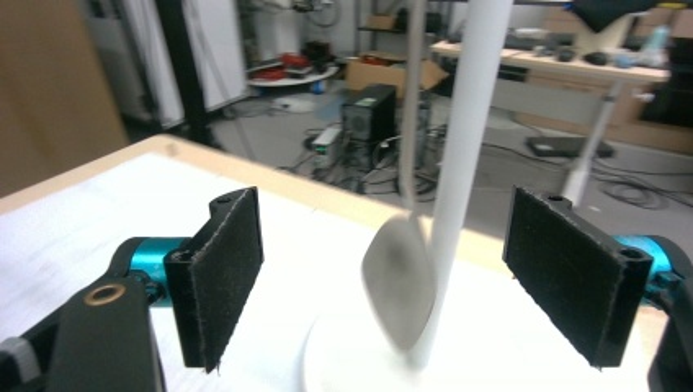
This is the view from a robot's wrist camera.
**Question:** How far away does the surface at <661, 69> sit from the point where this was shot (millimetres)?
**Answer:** 1176 millimetres

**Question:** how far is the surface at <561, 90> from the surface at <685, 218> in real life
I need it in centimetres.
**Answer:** 76.7 centimetres

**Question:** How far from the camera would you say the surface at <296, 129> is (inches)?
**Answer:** 94.9 inches

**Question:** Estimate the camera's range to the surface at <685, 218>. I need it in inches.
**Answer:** 60.7 inches

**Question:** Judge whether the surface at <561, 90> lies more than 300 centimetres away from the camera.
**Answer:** No

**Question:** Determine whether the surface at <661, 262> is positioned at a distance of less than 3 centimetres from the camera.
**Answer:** No

